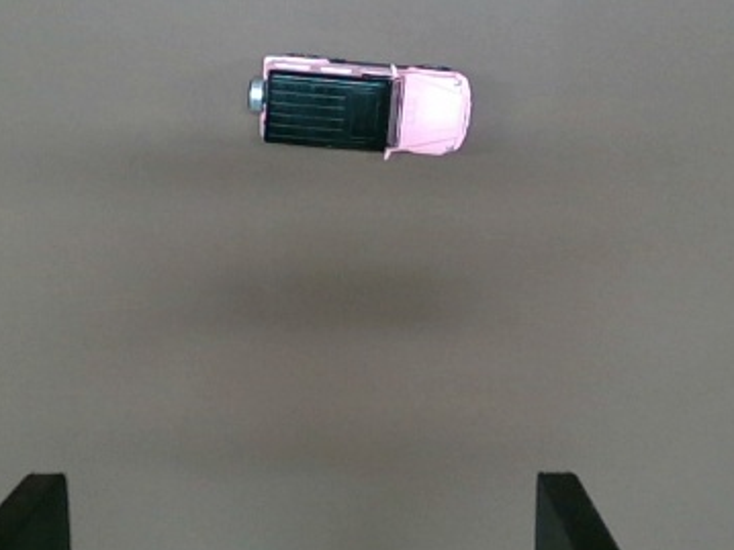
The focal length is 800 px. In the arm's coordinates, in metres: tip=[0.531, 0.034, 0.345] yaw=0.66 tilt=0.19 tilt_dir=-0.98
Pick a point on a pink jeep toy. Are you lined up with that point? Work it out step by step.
Pink jeep toy: pixel (328, 103)
Spot straight below the gripper: (341, 150)
Offset right in the picture ~ -0.007 m
Offset up in the picture ~ 0.028 m
Picture right, in the arm's axes = (cos(yaw), sin(yaw)) = (cos(0.66), sin(0.66)) = (0.790, 0.613)
Picture up, in the arm's axes = (-sin(yaw), cos(yaw)) = (-0.613, 0.790)
Move = offset right * picture right + offset up * picture up = -0.007 * (0.790, 0.613) + 0.028 * (-0.613, 0.790) = (-0.023, 0.018) m
Goal = tip + move = (0.531, 0.034) + (-0.023, 0.018) = (0.508, 0.052) m
Distance to move = sqrt((-0.023)**2 + 0.018**2) = 0.029 m
Lined up (within 0.02 m)? 0.029 >= 0.02, so no
